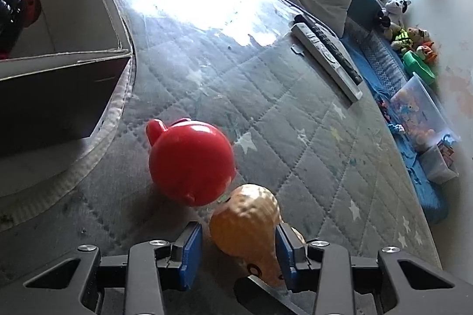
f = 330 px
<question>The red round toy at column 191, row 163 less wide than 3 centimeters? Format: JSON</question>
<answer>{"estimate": false}</answer>
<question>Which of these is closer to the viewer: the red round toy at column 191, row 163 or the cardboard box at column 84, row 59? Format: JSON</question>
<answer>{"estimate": "cardboard box"}</answer>
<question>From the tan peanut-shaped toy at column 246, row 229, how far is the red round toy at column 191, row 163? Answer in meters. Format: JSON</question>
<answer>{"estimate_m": 0.048}</answer>
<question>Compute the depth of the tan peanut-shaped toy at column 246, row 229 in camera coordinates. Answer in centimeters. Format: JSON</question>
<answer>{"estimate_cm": 17.7}</answer>
